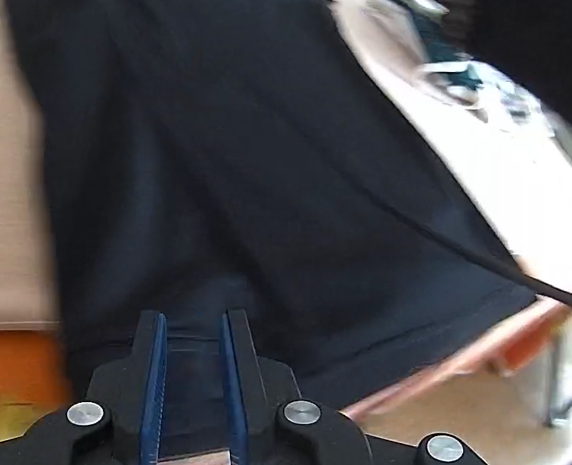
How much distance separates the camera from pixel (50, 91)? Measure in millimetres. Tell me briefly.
Looking through the camera, pixel (50, 91) is about 203 mm away.
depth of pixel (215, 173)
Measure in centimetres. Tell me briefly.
Measured from the camera, pixel (215, 173) is 22.6 cm away.
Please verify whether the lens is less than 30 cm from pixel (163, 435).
yes
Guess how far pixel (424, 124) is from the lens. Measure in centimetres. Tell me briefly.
In this image, the depth of pixel (424, 124) is roughly 42.0 cm.
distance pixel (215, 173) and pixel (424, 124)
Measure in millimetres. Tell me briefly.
Going straight from pixel (215, 173) to pixel (424, 124) covers 266 mm.
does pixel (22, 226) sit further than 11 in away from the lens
no
